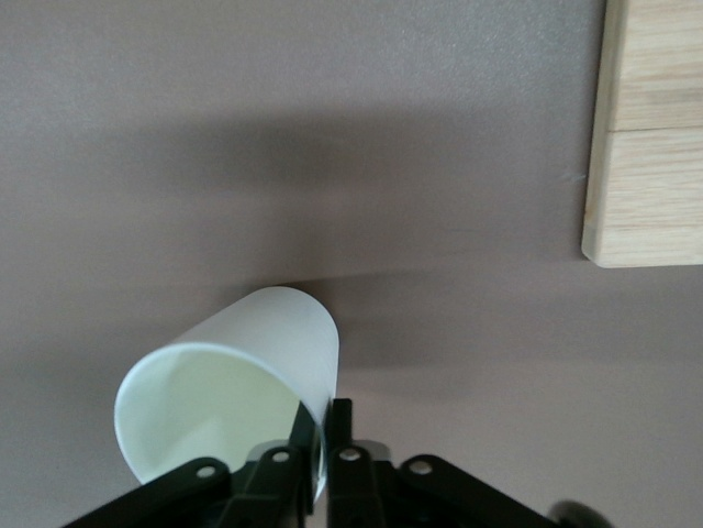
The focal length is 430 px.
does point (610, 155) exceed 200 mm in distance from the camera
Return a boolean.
False
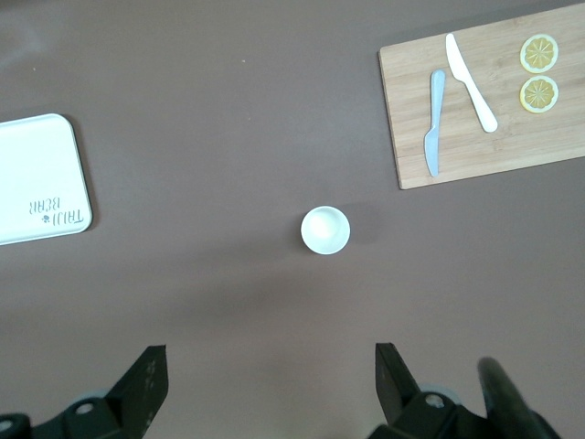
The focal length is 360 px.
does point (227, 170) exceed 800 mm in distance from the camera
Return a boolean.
False
